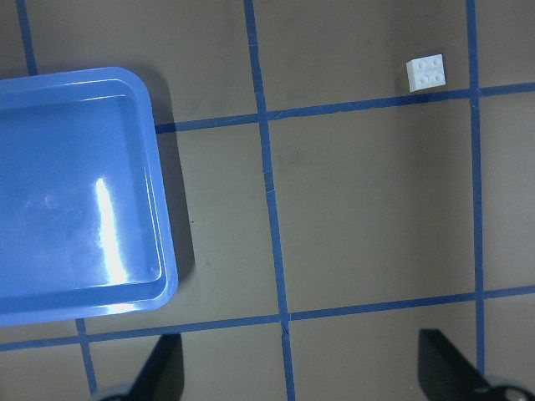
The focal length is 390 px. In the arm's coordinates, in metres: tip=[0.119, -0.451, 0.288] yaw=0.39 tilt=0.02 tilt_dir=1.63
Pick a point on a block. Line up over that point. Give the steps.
Block: pixel (426, 70)
Going straight down, the gripper lands at: (278, 227)
Error right in the picture ≈ 0.160 m
Error up in the picture ≈ 0.169 m
Picture right, in the arm's axes = (cos(yaw), sin(yaw)) = (cos(0.39), sin(0.39)) = (0.925, 0.380)
Picture up, in the arm's axes = (-sin(yaw), cos(yaw)) = (-0.380, 0.925)
Move = error right × picture right + error up × picture up = 0.160 × (0.925, 0.380) + 0.169 × (-0.380, 0.925) = (0.084, 0.217) m
Goal = tip + move = (0.119, -0.451) + (0.084, 0.217) = (0.203, -0.234) m
Distance to move = √(0.084² + 0.217²) = 0.233 m
Lined up before moving (within 0.02 m)? 0.233 ≥ 0.02, so no
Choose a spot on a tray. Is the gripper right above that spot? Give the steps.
Tray: pixel (86, 242)
Going straight down, the gripper lands at: (278, 227)
Error right in the picture ≈ -0.224 m
Error up in the picture ≈ -0.011 m
Picture right, in the arm's axes = (cos(yaw), sin(yaw)) = (cos(0.39), sin(0.39)) = (0.925, 0.380)
Picture up, in the arm's axes = (-sin(yaw), cos(yaw)) = (-0.380, 0.925)
Move = error right × picture right + error up × picture up = -0.224 × (0.925, 0.380) + (-0.011) × (-0.380, 0.925) = (-0.203, -0.095) m
Goal = tip + move = (0.119, -0.451) + (-0.203, -0.095) = (-0.084, -0.546) m
Distance to move = √((-0.203)² + (-0.095)²) = 0.224 m
Lined up (within 0.02 m)? 0.224 ≥ 0.02, so no
